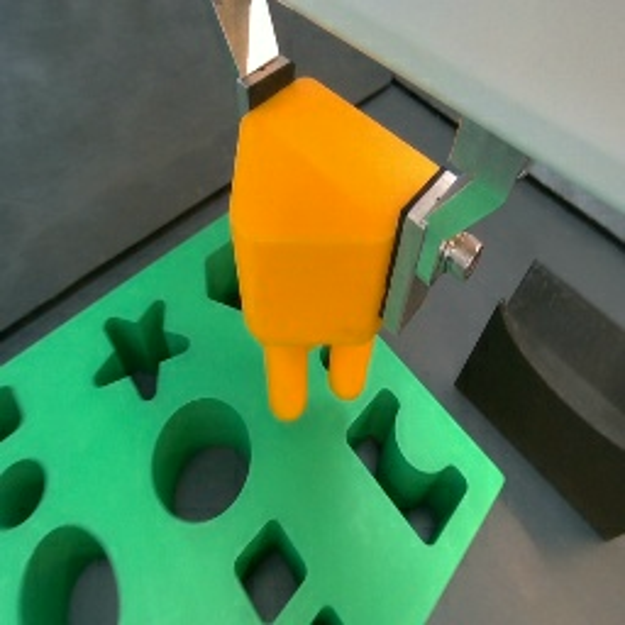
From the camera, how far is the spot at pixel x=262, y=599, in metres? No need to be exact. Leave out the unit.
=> 0.22
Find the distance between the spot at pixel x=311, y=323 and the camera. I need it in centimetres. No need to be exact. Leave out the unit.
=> 13
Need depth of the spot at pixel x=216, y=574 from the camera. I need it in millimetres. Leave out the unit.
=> 180
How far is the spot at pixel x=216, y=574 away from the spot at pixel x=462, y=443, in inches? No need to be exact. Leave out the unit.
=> 6
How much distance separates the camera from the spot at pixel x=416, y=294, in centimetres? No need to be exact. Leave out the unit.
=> 12
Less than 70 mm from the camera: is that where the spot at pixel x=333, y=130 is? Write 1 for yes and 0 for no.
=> 0
